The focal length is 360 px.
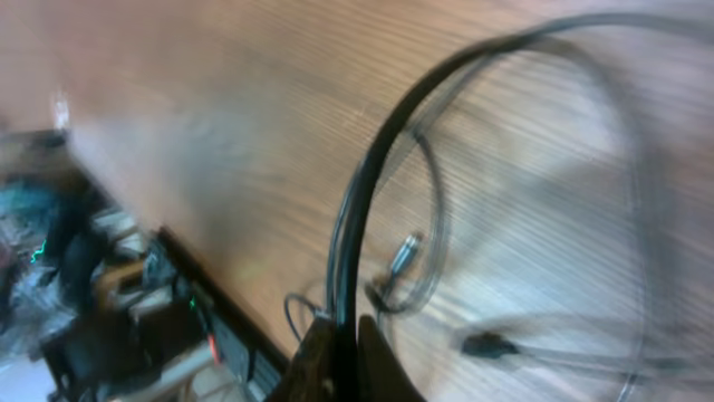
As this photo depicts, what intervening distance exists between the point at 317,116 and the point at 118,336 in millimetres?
300

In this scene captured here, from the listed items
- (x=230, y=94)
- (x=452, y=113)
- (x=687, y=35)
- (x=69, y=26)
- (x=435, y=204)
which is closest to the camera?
(x=687, y=35)

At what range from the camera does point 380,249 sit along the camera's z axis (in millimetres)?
257

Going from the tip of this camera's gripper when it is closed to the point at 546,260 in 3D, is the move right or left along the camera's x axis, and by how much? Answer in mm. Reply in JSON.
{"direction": "right", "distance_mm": 99}

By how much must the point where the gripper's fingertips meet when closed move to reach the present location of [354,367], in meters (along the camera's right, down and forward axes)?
(0.000, 0.000, -0.020)

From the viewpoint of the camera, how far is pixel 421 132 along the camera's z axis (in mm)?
212

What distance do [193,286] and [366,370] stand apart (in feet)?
1.42

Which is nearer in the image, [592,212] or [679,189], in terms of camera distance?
[679,189]

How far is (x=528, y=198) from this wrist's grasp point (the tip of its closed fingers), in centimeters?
13.0

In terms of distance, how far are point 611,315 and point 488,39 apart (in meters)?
0.14

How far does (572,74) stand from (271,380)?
15.13 inches

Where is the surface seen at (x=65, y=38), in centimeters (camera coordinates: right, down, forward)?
(-48.0, -26.8, 59.6)

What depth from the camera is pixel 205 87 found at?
35.4cm

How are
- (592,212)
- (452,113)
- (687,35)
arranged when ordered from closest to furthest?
(687,35)
(592,212)
(452,113)

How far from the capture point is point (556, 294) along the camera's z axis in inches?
7.31

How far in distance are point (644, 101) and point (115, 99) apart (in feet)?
1.99

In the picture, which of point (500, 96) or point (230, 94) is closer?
point (500, 96)

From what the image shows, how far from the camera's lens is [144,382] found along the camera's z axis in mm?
373

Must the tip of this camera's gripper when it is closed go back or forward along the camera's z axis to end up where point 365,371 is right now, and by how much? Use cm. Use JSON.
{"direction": "back", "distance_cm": 3.0}

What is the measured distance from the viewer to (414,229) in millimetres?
235

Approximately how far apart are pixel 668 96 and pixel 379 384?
0.16m

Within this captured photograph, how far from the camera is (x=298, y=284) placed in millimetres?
338

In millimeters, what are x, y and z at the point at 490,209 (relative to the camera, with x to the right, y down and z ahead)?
(75, 5, 197)

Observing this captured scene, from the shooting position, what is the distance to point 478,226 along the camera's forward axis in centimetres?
20.4

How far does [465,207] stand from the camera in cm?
20.7

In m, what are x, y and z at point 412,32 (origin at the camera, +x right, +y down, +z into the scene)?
(0.032, -0.092, 0.200)

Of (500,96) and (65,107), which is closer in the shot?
(500,96)
